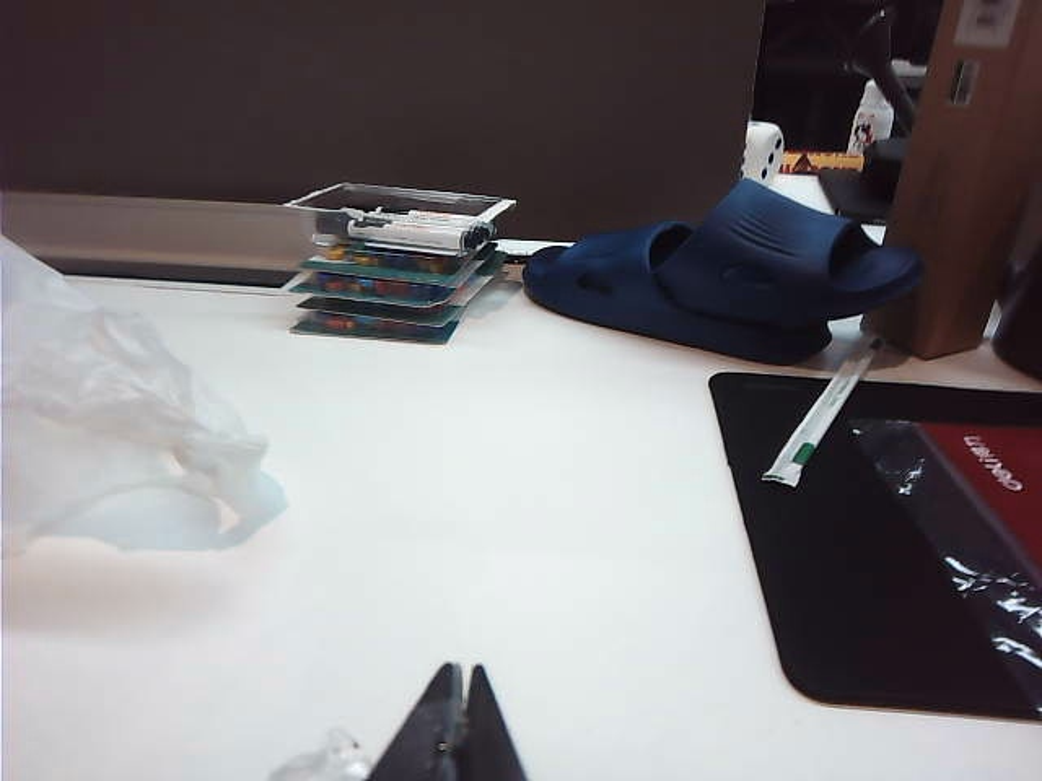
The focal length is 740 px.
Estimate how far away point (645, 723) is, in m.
0.278
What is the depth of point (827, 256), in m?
0.528
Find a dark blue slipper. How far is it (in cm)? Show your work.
Position in the image: (733, 269)
Endpoints: (690, 233), (878, 306)
Size in pixels = sqrt((878 - 690)**2 + (306 - 233)**2) = 202 px
Actual size ~ 14.1 cm
Depth = focal length * actual size / size in pixels = 740 * 14.1 / 202 = 51.7 cm
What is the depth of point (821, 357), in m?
0.573
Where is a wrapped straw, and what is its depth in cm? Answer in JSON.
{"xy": [823, 420], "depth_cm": 46.6}
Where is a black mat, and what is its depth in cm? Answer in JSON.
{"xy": [847, 554], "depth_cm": 36.2}
